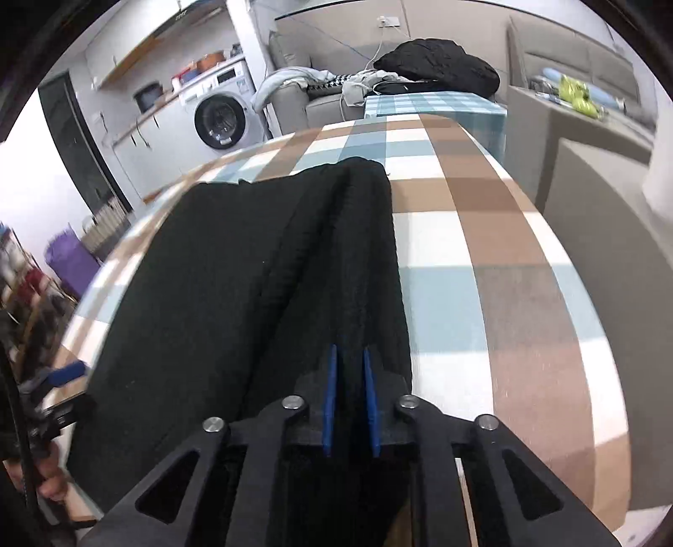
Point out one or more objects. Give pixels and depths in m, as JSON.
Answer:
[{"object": "black ribbed garment", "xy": [235, 274], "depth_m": 0.191}, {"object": "sofa", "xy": [324, 105], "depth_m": 1.291}]

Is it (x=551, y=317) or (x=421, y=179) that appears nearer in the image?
(x=551, y=317)

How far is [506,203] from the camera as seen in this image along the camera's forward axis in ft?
0.727

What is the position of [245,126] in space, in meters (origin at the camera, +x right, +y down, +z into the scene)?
(-0.769, -1.229, 1.531)

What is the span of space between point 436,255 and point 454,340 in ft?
0.251

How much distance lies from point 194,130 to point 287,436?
7.903 ft

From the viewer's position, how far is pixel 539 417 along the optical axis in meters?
0.105

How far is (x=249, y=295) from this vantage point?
0.172m

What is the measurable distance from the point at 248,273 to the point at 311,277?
2.01 inches

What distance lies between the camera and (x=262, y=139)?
64.58 inches

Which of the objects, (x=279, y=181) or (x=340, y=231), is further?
(x=279, y=181)

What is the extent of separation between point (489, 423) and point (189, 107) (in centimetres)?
241.7

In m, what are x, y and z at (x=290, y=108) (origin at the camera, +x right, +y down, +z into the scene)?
(-0.369, -1.164, 1.315)

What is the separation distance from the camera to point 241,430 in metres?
0.067

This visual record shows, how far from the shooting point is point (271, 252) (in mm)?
194

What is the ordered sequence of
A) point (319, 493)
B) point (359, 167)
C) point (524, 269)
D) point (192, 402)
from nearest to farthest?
1. point (319, 493)
2. point (192, 402)
3. point (524, 269)
4. point (359, 167)

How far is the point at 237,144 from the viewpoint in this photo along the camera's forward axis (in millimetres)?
1664

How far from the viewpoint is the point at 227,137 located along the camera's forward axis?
1.606 meters
